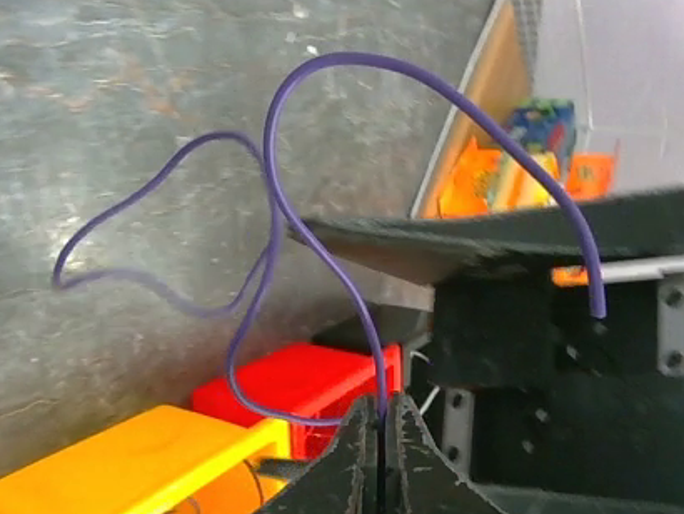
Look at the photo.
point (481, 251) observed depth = 20 centimeters
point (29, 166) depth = 28 centimeters
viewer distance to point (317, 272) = 47 centimeters
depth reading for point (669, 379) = 19 centimeters
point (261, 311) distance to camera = 42 centimeters
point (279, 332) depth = 44 centimeters
